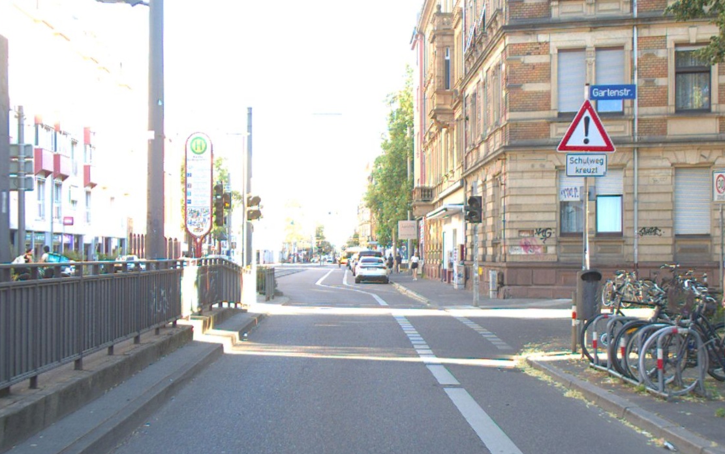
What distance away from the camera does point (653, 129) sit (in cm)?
3320

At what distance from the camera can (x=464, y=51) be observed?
4615cm

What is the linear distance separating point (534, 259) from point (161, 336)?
851 inches

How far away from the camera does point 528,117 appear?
112ft

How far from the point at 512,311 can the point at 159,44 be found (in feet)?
49.1

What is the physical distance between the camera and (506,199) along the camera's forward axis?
34975mm

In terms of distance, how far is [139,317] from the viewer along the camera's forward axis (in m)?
12.7

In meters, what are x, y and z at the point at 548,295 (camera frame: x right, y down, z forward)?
(5.97, 2.10, 33.76)

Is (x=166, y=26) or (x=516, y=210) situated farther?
(x=516, y=210)

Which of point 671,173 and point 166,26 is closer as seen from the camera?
point 166,26

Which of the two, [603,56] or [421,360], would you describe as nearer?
[421,360]

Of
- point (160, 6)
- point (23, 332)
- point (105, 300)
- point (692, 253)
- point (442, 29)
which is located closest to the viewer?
point (23, 332)

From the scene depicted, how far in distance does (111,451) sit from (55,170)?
6561cm

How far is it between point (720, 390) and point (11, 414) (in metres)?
7.02

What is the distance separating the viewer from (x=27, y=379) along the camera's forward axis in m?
8.03

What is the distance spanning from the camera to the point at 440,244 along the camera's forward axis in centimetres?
5925

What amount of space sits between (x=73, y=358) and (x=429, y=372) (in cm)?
589

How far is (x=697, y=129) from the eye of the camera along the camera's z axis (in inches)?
1290

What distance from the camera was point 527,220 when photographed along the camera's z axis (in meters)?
34.1

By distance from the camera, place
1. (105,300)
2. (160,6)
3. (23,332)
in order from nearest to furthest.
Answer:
(23,332)
(105,300)
(160,6)

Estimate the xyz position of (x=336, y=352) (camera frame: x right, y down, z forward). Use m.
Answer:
(-0.41, 1.91, 16.80)

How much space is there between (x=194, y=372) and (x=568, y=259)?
898 inches

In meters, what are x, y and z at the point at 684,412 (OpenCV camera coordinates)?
(2.98, 1.63, 9.66)
